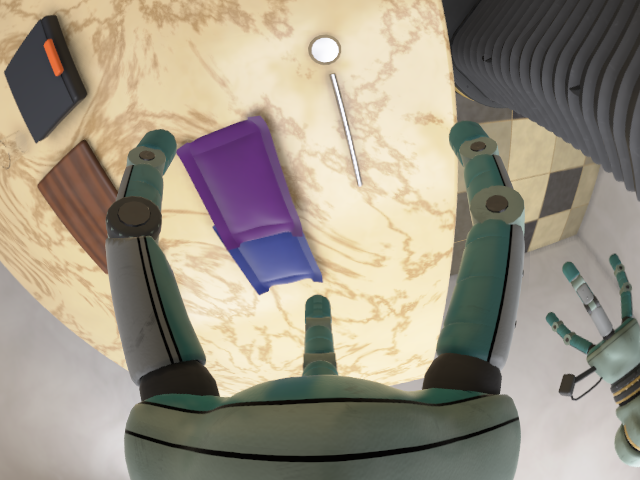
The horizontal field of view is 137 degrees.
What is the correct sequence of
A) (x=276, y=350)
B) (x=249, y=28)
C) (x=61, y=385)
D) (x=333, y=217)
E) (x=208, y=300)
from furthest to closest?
1. (x=61, y=385)
2. (x=276, y=350)
3. (x=208, y=300)
4. (x=333, y=217)
5. (x=249, y=28)

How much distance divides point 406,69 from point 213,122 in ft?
0.820

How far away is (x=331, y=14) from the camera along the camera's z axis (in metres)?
0.223

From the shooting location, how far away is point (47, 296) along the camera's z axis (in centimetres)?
55.9

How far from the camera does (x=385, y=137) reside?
0.329 metres

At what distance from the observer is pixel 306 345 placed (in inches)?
5.83

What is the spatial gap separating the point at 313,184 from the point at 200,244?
227mm

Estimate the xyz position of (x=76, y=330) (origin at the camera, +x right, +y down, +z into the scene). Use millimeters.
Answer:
(-958, 356, 701)

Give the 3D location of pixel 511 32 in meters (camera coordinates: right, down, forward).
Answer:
(0.447, -0.484, 0.374)

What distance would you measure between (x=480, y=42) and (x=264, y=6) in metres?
0.617

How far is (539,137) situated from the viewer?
105.4 cm

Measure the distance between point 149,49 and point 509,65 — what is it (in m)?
0.686

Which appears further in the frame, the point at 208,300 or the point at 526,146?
the point at 526,146

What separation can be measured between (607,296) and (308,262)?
7.387 feet

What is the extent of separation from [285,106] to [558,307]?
2.017m

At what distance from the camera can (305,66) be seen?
0.265m

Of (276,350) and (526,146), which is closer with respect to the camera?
(276,350)

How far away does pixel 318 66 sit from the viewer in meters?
0.266

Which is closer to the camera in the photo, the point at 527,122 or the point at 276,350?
the point at 276,350

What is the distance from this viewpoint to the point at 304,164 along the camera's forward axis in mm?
352

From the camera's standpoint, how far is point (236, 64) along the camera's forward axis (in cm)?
25.6

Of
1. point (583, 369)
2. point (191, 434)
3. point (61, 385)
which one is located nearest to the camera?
point (191, 434)

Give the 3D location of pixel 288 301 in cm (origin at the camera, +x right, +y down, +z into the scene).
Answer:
(-6.7, 13.0, 55.3)
